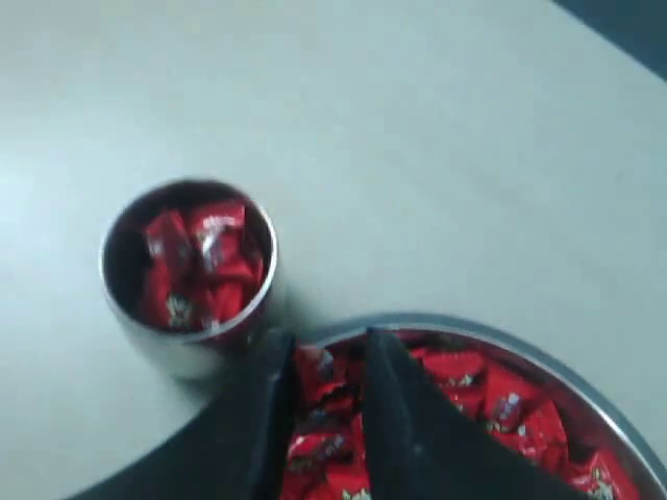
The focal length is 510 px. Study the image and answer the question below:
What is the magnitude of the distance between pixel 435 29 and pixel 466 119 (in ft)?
0.26

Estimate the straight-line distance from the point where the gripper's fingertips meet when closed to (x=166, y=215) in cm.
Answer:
11.7

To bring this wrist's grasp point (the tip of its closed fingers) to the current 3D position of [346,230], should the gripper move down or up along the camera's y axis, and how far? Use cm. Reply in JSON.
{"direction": "up", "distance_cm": 3.0}

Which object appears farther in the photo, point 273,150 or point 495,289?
point 273,150

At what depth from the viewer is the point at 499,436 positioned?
0.24 meters

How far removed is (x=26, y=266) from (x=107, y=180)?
6.1 cm

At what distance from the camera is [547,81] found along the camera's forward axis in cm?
36.2

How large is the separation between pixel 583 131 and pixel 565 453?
0.687 ft

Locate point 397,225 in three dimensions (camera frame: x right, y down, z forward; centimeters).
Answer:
(3.9, -0.2, 30.2)

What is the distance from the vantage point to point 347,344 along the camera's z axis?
23.5 centimetres

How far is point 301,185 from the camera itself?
306 millimetres

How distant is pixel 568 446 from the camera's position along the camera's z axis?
0.24m

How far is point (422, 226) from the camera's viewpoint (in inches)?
11.94

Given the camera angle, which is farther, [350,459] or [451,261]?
[451,261]

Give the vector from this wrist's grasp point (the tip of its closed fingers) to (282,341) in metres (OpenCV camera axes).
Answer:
(-0.010, -0.008, -0.013)

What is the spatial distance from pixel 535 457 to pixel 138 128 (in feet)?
0.90

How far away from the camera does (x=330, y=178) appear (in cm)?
31.1

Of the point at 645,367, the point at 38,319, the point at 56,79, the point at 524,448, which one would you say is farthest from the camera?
the point at 56,79

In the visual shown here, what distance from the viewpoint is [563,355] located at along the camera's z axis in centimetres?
27.9

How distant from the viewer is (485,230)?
306 mm

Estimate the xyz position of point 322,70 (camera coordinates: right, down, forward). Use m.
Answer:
(-0.006, -0.106, 0.346)

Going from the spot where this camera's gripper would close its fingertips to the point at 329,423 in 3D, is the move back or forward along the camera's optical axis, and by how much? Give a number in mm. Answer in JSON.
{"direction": "forward", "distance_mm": 103}

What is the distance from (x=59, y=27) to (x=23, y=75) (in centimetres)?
4.3

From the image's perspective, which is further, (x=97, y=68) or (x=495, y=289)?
(x=97, y=68)

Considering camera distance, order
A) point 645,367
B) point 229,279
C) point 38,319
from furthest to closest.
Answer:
point 645,367 → point 38,319 → point 229,279

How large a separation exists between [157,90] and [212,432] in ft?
0.95

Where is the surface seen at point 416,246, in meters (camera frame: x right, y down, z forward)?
(0.049, 0.011, 0.297)
